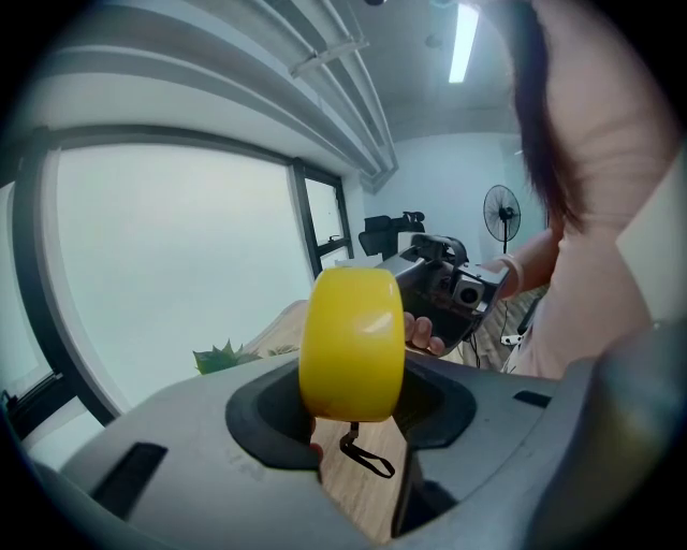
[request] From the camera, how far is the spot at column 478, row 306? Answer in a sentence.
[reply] The distance between the lens and the spot at column 478, row 306 is 0.14 m.
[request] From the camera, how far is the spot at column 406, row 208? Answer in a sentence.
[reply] The distance between the lens and the spot at column 406, row 208 is 2.59 m.
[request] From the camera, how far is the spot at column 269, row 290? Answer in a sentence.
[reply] The distance between the lens and the spot at column 269, row 290 is 1.09 m.
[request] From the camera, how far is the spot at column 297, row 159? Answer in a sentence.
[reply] The distance between the lens and the spot at column 297, row 159 is 1.21 m.
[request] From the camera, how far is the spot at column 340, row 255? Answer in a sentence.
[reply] The distance between the lens and the spot at column 340, row 255 is 2.08 m.
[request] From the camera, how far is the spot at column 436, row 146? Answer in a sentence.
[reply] The distance between the lens and the spot at column 436, row 146 is 2.06 m.
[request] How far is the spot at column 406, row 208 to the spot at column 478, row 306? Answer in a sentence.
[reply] A string stretched from the spot at column 406, row 208 to the spot at column 478, row 306 would measure 2.86 m.
